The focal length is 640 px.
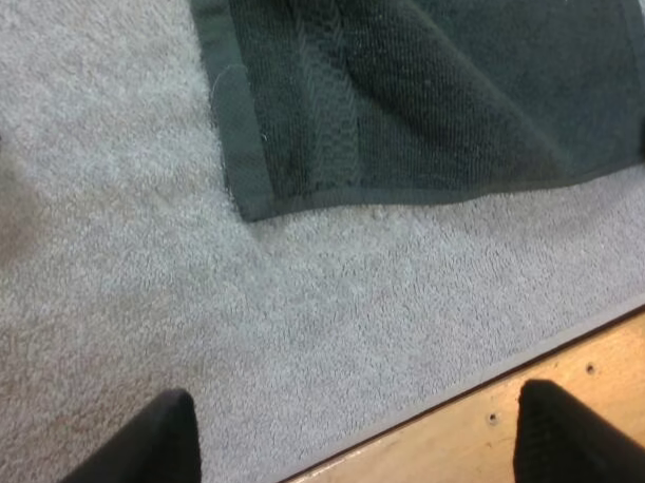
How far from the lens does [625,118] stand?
14.88 inches

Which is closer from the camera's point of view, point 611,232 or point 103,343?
point 103,343

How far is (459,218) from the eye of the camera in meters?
0.345

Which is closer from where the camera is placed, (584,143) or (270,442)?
(270,442)

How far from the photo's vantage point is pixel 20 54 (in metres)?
0.284

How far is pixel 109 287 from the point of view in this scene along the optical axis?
289 millimetres

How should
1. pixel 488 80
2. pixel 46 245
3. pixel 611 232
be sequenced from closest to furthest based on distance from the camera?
pixel 46 245, pixel 488 80, pixel 611 232

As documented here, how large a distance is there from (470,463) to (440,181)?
14.9cm

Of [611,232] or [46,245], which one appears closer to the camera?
[46,245]

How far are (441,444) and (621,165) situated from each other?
0.193 meters

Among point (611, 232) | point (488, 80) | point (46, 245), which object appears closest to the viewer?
point (46, 245)

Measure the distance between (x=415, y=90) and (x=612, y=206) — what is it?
0.494 feet

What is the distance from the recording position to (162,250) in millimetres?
297

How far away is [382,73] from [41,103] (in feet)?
0.507

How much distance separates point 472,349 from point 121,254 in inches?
7.30

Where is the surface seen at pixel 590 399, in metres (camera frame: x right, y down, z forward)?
(0.152, 0.089, 0.362)

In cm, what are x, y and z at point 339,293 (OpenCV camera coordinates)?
(0.8, 2.6, 32.2)

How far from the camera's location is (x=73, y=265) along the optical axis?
28.5 centimetres

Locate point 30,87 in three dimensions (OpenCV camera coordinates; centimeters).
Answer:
(-12.6, -6.7, 28.4)

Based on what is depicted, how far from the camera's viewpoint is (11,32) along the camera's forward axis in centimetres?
28.3

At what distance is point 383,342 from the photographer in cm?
32.8

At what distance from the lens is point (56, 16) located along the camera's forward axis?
290 mm

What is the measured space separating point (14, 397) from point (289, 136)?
167 mm
